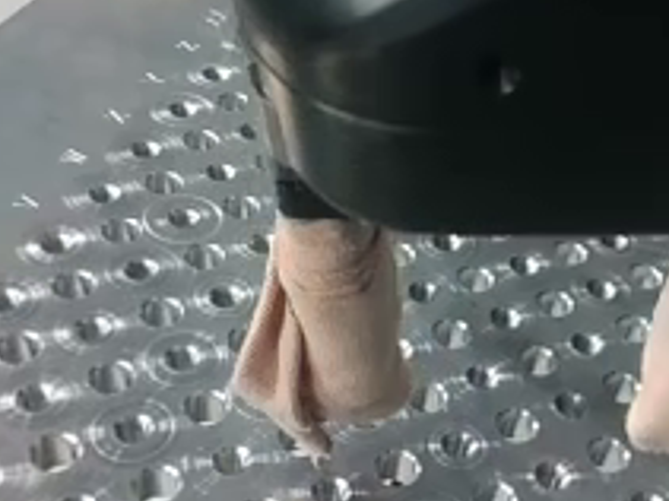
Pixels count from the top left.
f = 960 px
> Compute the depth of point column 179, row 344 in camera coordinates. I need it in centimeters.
21.0 cm or so.
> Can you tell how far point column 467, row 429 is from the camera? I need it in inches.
7.7 in or so.
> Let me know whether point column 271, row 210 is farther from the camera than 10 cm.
Yes.
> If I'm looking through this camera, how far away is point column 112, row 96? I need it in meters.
Its depth is about 0.275 m.
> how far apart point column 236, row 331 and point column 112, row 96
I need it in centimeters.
Roughly 9.2 cm in a straight line.
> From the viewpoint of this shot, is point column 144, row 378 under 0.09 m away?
No.
